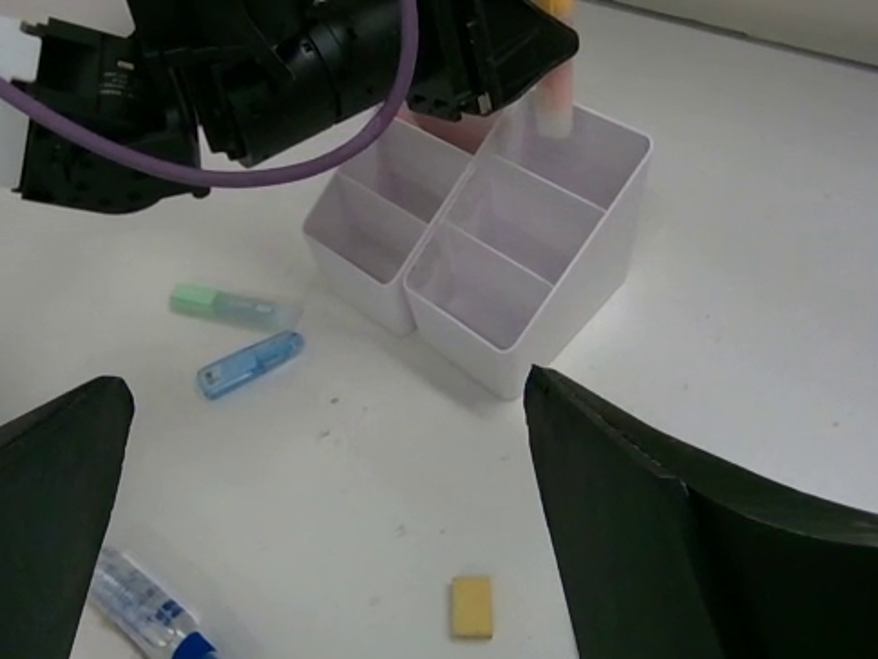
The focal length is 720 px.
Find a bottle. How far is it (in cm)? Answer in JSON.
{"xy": [156, 623], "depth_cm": 44.2}
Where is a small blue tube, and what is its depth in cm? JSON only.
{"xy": [257, 361], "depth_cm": 54.7}
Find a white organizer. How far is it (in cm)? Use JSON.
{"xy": [489, 252], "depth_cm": 46.2}
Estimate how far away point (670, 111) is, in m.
0.612
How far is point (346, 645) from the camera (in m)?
0.429
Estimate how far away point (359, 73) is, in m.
0.329
